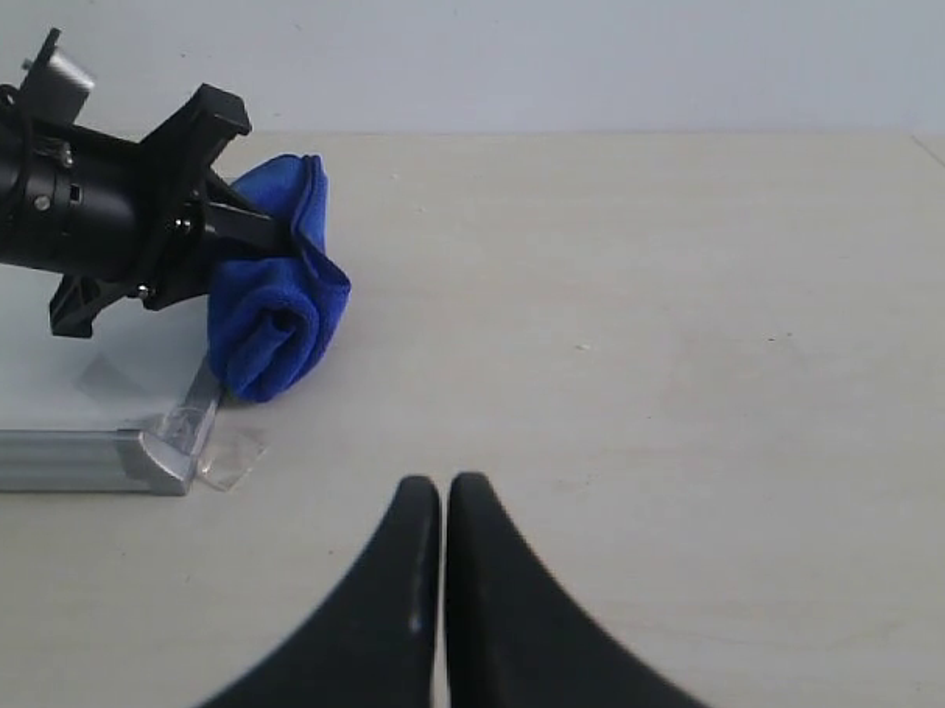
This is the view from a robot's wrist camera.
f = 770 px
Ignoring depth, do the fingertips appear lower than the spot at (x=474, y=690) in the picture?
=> No.
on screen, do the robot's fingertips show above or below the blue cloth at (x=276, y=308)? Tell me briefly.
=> In the picture, the robot's fingertips are below the blue cloth at (x=276, y=308).
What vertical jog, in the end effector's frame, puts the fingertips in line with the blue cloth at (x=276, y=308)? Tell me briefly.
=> Go 0.045 m down.
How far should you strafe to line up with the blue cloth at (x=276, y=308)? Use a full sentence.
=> With respect to the gripper tips, the lateral displacement of the blue cloth at (x=276, y=308) is 0.077 m left.
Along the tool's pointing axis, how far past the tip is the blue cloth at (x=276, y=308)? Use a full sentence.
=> Moving straight along its axis, the tool tip reaches the level of the blue cloth at (x=276, y=308) after 0.236 m.
